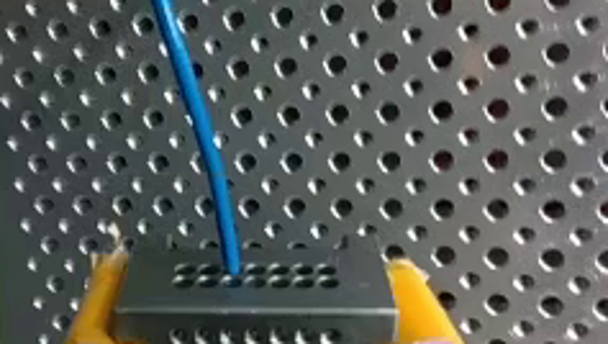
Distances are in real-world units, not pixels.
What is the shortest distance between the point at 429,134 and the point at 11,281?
0.212 metres

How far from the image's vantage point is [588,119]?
29.2 cm

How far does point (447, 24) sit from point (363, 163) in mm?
63

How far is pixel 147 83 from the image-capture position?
0.324 m

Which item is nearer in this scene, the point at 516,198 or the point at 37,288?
the point at 516,198

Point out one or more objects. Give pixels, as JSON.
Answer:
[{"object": "connector", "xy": [257, 304]}]

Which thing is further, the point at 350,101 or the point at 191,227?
the point at 191,227

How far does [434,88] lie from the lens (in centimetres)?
30.0

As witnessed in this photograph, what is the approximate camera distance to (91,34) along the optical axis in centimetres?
32.4

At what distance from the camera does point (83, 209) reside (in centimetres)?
35.0

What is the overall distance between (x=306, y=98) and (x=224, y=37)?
4.2 cm

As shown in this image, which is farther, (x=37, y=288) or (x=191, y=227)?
(x=37, y=288)

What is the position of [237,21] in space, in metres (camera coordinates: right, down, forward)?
(-0.027, -0.061, 0.313)

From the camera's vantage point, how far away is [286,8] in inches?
12.06

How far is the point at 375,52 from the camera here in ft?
0.989

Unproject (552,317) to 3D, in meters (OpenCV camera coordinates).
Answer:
(0.098, 0.057, 0.316)

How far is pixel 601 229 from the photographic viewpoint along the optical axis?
11.90 inches

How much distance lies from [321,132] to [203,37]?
62 millimetres
